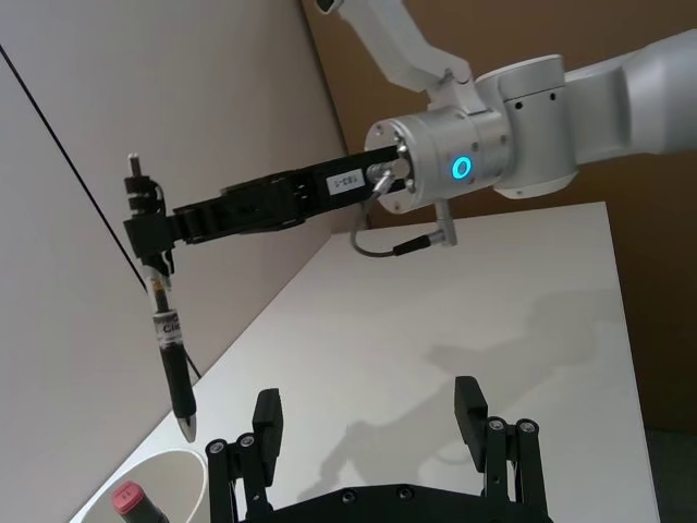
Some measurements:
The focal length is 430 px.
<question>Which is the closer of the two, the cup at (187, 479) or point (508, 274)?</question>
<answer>The cup at (187, 479) is nearer.</answer>
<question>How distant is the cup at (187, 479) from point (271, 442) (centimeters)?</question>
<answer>roughly 18.9 cm</answer>
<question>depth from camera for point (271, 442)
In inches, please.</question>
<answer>It's 6.2 in away.</answer>
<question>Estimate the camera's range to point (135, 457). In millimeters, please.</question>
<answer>Maybe 478 mm.</answer>
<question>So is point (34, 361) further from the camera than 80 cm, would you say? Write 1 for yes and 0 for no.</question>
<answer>0</answer>
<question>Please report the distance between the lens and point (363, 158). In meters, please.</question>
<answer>Approximately 0.236 m.</answer>
